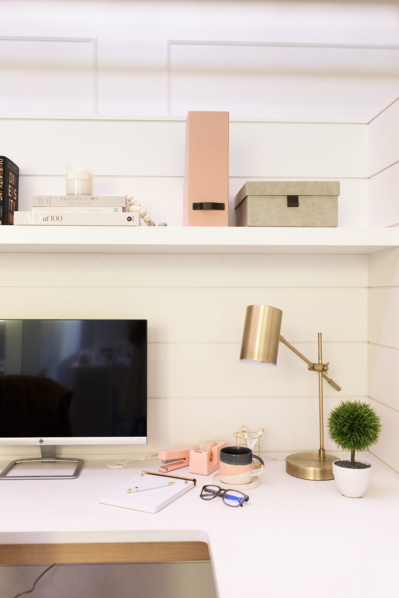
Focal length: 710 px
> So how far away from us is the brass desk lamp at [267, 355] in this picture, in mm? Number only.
1901
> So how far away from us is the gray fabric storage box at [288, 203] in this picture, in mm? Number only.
1919
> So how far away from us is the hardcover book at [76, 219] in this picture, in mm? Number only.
1888
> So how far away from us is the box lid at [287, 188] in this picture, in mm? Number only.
1916
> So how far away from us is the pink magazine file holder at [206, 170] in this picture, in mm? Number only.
1916
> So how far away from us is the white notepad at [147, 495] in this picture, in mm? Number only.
1785
